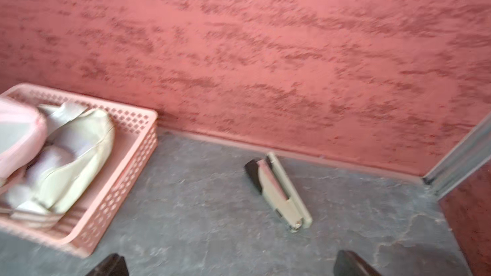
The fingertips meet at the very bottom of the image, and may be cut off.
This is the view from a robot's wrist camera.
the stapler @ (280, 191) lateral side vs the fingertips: right
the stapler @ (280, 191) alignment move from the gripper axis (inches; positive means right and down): [3.7, 7.0]
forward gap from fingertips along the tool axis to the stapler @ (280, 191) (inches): 10.4
